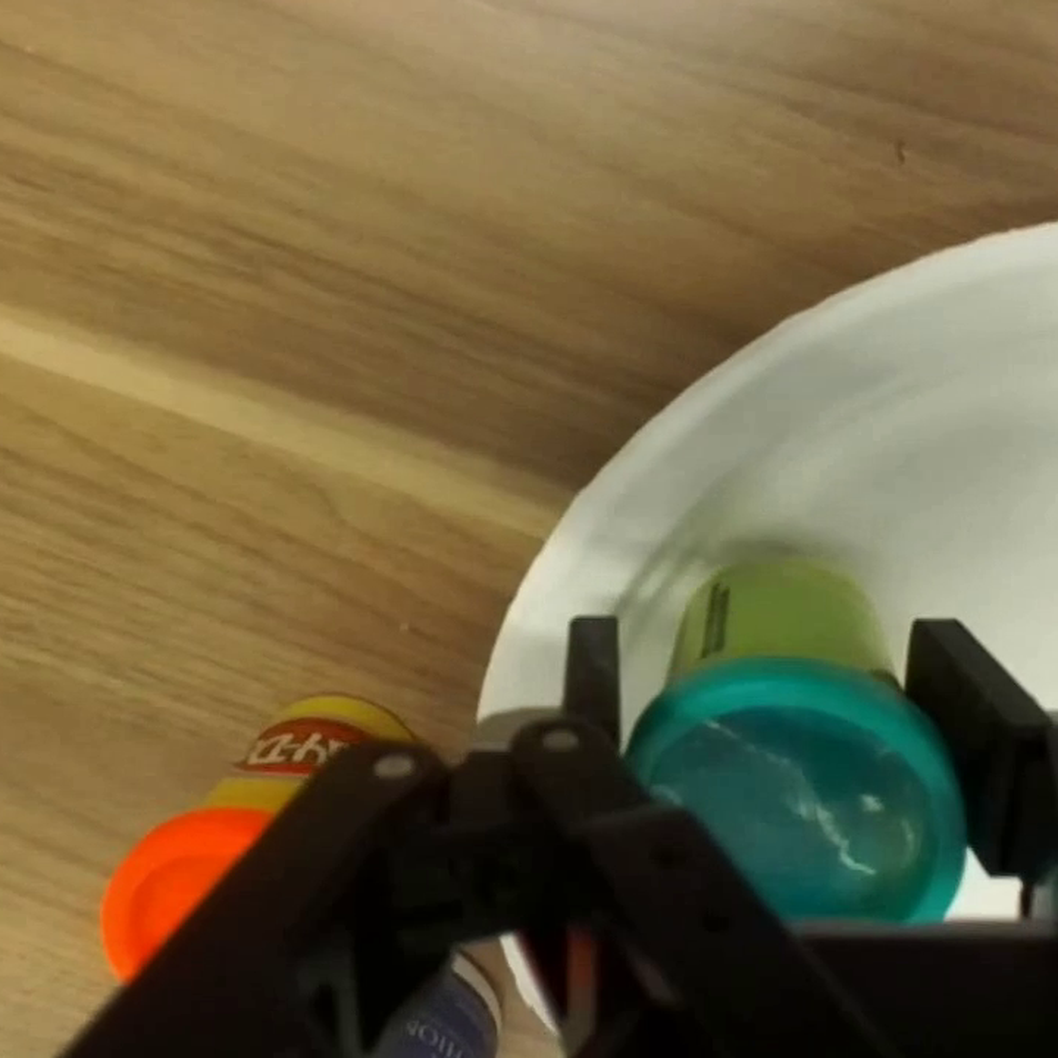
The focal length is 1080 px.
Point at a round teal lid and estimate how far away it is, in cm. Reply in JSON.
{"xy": [785, 744], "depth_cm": 15.0}
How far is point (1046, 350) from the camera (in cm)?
17.4
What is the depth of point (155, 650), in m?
0.23
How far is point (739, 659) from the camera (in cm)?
15.1
